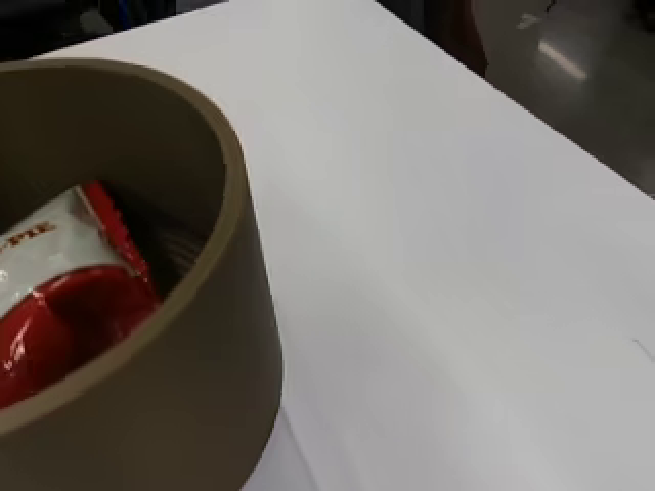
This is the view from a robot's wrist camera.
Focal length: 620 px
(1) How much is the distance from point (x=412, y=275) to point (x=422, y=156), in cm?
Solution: 11.2cm
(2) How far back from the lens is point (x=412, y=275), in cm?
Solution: 37.7cm
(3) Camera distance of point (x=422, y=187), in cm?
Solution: 42.9cm
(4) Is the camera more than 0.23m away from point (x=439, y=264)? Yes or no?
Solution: Yes
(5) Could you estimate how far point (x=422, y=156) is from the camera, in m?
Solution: 0.450m
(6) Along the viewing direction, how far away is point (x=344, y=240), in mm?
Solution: 399mm
